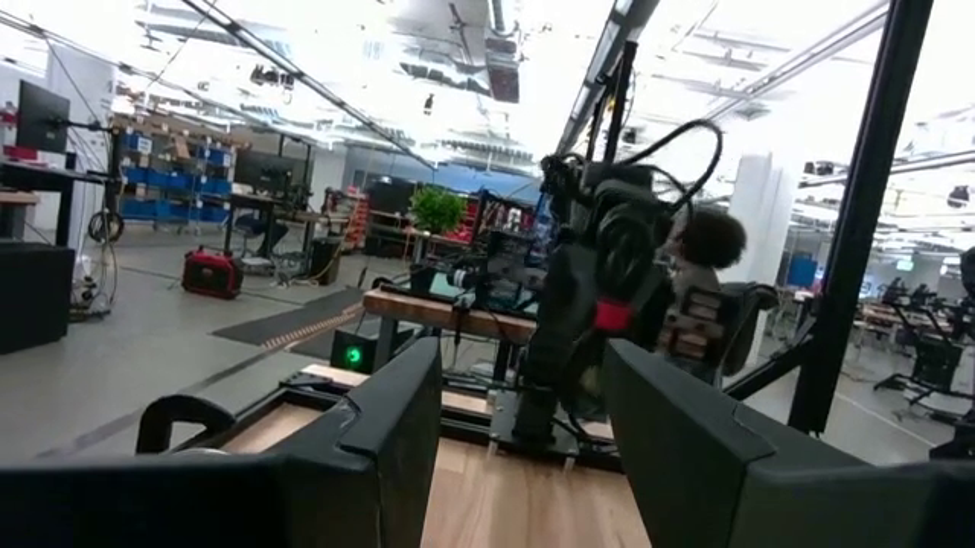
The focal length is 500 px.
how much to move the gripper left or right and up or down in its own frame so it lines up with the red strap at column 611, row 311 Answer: right: 74 mm and down: 86 mm
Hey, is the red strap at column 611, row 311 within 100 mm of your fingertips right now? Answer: nope
